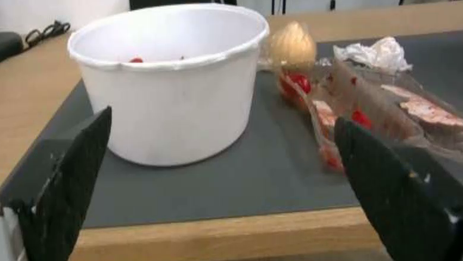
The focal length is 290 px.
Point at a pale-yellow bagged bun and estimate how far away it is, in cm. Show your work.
Position in the image: (292, 45)
Opposite edges: (269, 45), (316, 46)
Apparent size = sqrt((316 - 269)^2 + (46 - 45)^2) = 47 px
Real size: about 7.5 cm
Distance = focal length * real size / apparent size = 290 * 7.5 / 47 = 46.3 cm
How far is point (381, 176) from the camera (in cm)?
9.1
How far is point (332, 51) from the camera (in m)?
0.54
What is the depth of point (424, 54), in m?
0.50
